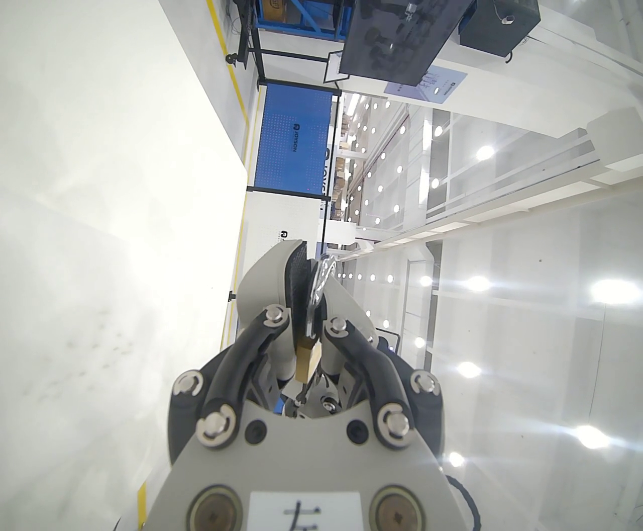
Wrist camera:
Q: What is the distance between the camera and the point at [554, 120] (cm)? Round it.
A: 292 centimeters
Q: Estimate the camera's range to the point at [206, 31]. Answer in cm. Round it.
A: 149 centimeters
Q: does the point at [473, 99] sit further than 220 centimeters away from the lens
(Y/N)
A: Y
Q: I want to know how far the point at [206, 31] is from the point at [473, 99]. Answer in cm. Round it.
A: 321 centimeters
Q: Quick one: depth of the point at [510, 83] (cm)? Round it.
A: 255 centimeters
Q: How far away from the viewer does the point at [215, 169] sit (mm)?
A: 436 millimeters
